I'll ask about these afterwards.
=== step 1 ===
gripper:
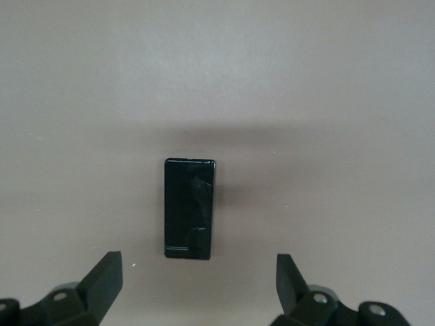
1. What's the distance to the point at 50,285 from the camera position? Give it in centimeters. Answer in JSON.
{"value_cm": 42.5}
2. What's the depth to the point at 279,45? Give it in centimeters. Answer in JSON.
{"value_cm": 34.2}
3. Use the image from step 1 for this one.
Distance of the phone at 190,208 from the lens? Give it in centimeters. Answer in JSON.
{"value_cm": 38.6}
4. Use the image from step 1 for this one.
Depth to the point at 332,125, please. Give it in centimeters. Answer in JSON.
{"value_cm": 36.9}
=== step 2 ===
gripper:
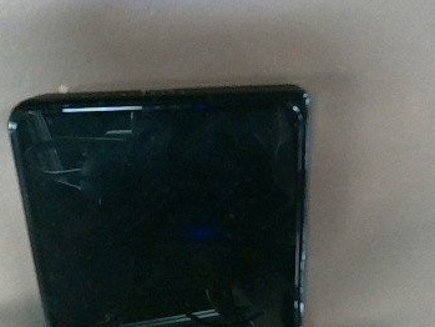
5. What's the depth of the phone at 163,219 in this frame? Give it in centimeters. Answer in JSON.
{"value_cm": 11.5}
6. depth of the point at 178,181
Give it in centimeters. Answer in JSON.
{"value_cm": 11.3}
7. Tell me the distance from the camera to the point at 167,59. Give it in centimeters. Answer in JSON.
{"value_cm": 11.9}
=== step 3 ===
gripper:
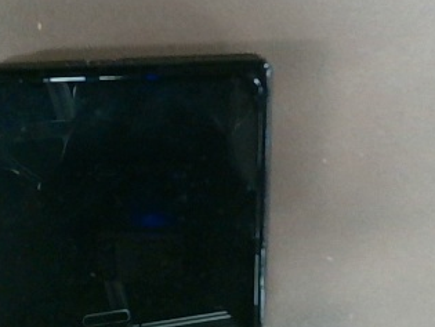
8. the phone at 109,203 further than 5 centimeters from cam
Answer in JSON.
{"value": true}
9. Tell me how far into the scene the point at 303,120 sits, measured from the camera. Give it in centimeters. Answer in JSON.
{"value_cm": 13.3}
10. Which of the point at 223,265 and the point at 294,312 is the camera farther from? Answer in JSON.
{"value": "point at 294,312"}
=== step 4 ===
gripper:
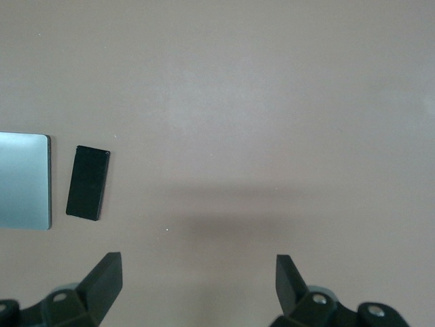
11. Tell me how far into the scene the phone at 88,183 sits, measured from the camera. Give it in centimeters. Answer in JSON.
{"value_cm": 57.1}
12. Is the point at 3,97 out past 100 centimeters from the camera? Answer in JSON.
{"value": false}
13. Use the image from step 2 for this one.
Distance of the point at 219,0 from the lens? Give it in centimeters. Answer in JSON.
{"value_cm": 11.5}
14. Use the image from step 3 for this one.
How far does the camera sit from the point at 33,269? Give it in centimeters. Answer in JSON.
{"value_cm": 12.0}
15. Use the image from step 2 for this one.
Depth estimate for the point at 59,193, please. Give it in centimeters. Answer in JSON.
{"value_cm": 11.3}
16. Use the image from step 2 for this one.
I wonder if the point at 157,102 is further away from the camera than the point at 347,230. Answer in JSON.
{"value": false}
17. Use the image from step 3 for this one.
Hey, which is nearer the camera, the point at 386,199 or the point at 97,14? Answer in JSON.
{"value": "point at 97,14"}
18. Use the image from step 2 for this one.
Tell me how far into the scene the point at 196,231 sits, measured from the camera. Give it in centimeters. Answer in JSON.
{"value_cm": 11.7}
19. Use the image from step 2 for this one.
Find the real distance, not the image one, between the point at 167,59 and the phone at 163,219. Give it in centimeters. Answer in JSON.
{"value_cm": 3.9}
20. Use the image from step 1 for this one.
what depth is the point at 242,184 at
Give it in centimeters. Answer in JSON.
{"value_cm": 38.9}
